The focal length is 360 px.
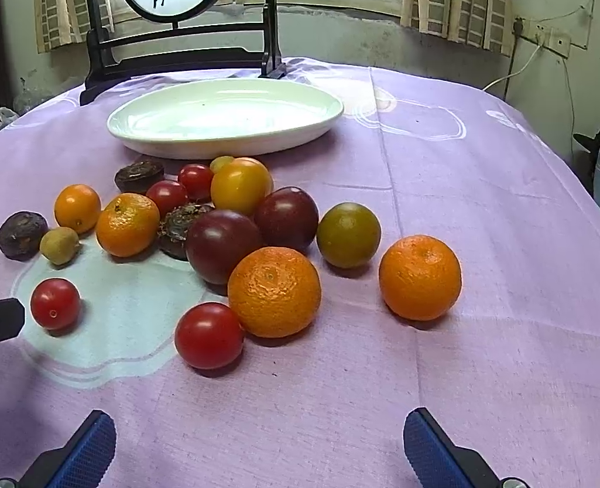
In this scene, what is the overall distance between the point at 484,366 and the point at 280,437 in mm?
109

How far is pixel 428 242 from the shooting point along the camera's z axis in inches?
7.20

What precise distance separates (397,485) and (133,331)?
147mm

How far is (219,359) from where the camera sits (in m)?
0.15

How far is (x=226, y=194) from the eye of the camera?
216 mm

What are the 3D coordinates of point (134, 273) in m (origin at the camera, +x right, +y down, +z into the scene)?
(-0.101, 0.016, 0.205)

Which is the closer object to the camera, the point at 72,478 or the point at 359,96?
the point at 72,478

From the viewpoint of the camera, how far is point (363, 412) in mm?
141

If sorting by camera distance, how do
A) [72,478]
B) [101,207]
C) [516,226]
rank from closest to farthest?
[72,478]
[101,207]
[516,226]

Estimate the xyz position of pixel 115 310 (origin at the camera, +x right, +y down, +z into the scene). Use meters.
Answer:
(-0.103, 0.035, 0.180)

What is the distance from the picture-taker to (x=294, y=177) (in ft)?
1.00

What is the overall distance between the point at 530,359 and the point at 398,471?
10.1cm

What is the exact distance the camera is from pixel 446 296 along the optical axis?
16.9cm

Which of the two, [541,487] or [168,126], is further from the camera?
[168,126]

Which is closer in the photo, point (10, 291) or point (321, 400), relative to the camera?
point (321, 400)

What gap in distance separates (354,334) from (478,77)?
1.19 metres

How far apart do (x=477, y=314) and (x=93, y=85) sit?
0.72 m

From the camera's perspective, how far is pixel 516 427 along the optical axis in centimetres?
13.2

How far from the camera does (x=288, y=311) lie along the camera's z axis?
0.16 metres

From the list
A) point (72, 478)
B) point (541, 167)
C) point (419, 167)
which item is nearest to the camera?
point (72, 478)

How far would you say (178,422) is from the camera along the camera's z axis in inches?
5.22

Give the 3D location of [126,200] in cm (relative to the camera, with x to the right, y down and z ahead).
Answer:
(-10.8, -3.1, 20.9)

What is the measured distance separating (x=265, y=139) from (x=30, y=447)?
267 mm
